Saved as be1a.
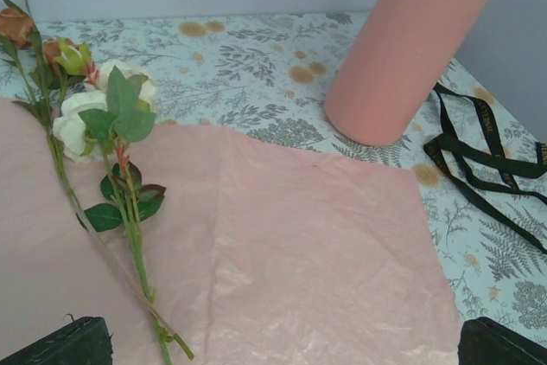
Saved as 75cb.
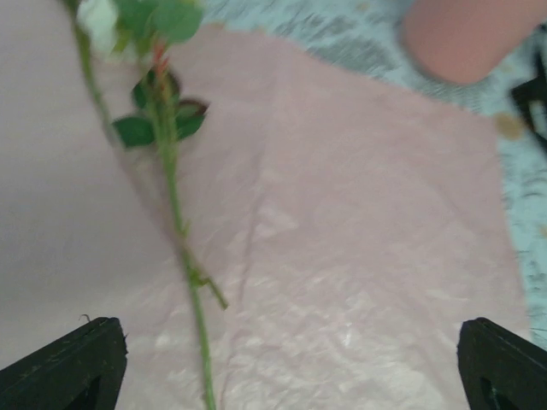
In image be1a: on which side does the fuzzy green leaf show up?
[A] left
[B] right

A

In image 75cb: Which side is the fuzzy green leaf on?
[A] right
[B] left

B

